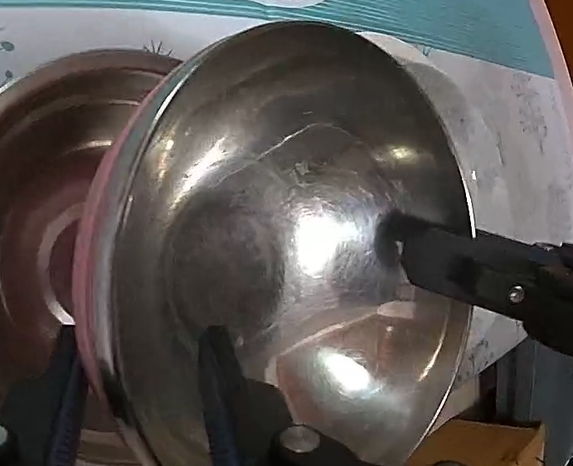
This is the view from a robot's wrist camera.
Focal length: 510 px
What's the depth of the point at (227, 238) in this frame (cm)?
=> 14.0 cm
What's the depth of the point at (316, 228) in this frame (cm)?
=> 15.3 cm
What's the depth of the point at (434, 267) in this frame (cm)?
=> 15.2 cm
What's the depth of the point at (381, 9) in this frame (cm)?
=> 35.5 cm
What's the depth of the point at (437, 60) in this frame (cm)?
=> 39.2 cm
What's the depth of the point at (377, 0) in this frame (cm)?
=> 35.4 cm
